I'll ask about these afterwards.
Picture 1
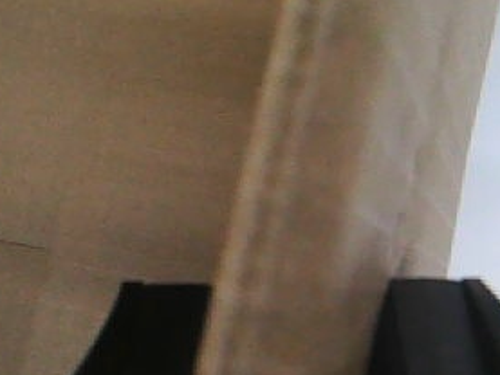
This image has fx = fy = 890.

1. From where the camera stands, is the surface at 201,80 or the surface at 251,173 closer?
the surface at 251,173
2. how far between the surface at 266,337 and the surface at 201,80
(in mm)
292 millimetres
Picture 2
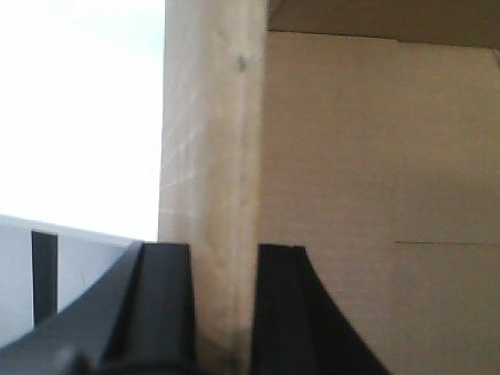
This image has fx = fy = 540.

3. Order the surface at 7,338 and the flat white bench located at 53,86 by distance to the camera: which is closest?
the flat white bench located at 53,86
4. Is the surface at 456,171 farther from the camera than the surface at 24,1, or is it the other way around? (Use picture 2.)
the surface at 24,1
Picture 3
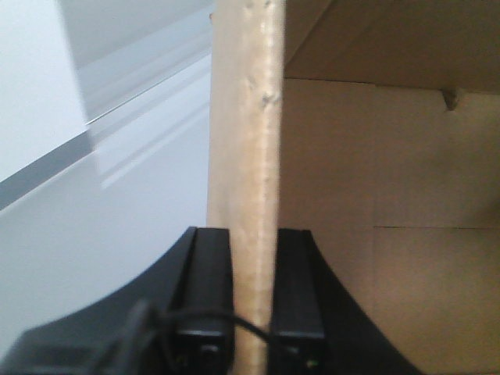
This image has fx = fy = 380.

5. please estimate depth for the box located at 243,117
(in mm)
100 millimetres
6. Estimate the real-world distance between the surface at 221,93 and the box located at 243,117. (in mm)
48 millimetres
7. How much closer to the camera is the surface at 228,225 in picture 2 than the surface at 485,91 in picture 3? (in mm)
274 millimetres
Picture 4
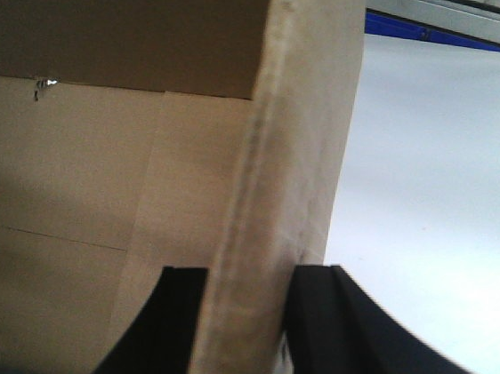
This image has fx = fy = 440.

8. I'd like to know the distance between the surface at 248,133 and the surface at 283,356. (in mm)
59 millimetres
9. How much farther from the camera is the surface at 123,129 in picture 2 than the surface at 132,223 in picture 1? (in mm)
247 millimetres
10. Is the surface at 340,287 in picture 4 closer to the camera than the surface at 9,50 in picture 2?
yes
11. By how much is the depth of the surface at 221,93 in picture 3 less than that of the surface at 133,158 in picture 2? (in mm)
440 millimetres
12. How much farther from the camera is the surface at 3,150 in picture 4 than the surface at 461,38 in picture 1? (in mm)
229 millimetres
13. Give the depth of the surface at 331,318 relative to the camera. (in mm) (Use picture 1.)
82 millimetres
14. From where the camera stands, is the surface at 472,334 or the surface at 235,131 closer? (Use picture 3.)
the surface at 235,131
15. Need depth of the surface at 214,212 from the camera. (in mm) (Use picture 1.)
354 millimetres
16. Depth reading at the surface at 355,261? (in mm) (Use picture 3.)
338 millimetres
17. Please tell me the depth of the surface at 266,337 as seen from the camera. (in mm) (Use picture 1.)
71 millimetres
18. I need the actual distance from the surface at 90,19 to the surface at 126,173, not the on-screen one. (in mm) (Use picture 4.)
125 millimetres
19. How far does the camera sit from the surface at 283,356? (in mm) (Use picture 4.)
105 millimetres
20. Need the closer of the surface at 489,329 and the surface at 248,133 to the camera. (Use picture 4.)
the surface at 248,133
